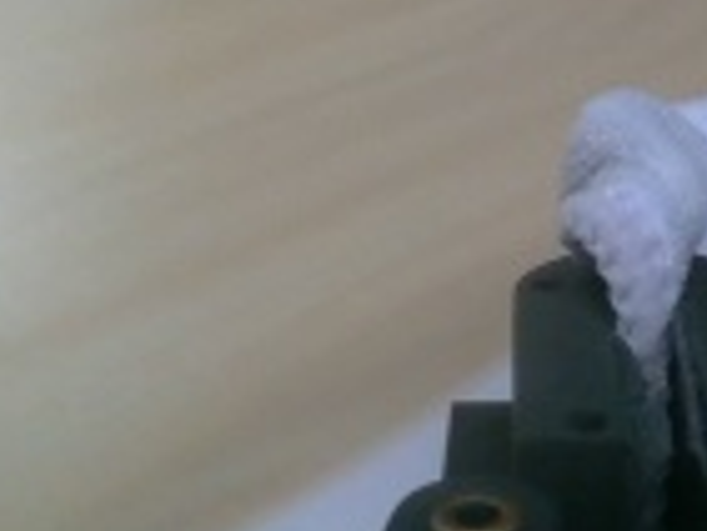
**Is the spot at pixel (549, 237) more than 60 cm from where the picture was taken? Answer yes or no.**
no

**Tell me the distance from the viewpoint to the spot at pixel (659, 273).**
10.1 cm

**Say the depth of the spot at pixel (569, 112).**
39.5 cm

**What is the depth value of the spot at pixel (273, 513)?**
24.9 cm

**Give me the range from the camera to the spot at pixel (423, 97).**
39.1 cm

**depth from camera for the spot at pixel (278, 152)**
35.5 cm

**What's the camera depth reading for the spot at pixel (443, 47)?**
42.3 cm

**What is the distance between the spot at pixel (549, 237) and the spot at pixel (273, 513), measured point to point?**
13.5 cm

